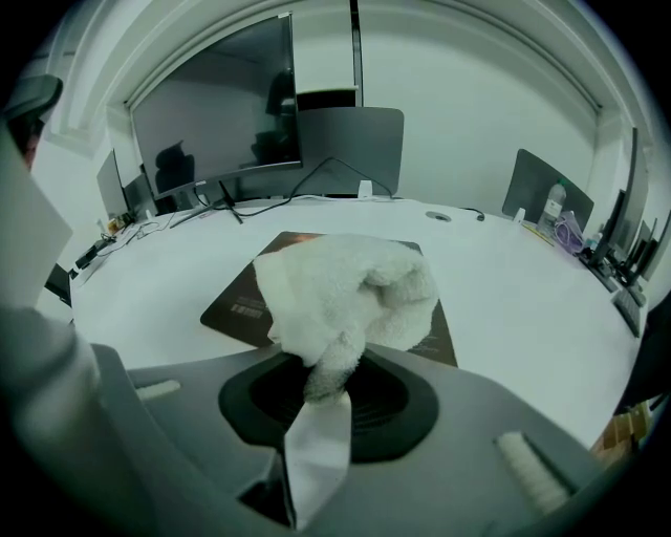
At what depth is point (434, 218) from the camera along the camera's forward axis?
12.73 inches

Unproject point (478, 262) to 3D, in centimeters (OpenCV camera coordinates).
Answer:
(24.2, -0.5, 21.4)

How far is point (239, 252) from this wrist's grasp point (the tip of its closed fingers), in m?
0.221

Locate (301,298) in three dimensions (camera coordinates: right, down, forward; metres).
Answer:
(-0.018, 0.017, 0.081)

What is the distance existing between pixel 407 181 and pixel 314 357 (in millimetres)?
452

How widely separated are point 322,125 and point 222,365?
41.9cm

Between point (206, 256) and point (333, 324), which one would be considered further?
point (206, 256)

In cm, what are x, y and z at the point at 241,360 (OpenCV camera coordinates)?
(-4.6, 4.6, 6.4)

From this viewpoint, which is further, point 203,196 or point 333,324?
point 203,196

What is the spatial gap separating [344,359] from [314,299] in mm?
36

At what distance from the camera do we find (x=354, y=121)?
267 millimetres

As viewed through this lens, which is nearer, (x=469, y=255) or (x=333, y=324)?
(x=333, y=324)

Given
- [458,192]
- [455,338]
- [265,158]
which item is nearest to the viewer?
[455,338]

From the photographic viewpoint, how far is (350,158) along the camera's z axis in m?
0.332

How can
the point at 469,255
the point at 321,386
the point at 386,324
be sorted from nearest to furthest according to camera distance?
1. the point at 321,386
2. the point at 386,324
3. the point at 469,255

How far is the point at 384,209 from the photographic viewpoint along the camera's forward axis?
352 mm

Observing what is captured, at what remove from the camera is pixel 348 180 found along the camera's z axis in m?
0.374

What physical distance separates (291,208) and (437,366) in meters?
0.390

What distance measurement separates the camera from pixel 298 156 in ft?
0.873

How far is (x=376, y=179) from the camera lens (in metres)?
0.361

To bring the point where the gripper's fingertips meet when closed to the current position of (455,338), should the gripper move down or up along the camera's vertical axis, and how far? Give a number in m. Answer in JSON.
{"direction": "down", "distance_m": 0.023}

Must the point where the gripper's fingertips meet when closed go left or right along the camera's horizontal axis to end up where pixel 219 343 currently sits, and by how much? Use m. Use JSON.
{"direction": "left", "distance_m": 0.115}

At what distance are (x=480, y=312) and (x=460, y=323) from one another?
40mm

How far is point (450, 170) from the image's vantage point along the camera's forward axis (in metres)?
0.417

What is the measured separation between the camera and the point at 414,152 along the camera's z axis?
40.6 cm

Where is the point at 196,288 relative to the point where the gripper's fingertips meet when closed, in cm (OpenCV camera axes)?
(-19.5, -2.0, 7.7)

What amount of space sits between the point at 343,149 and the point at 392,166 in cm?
12.3
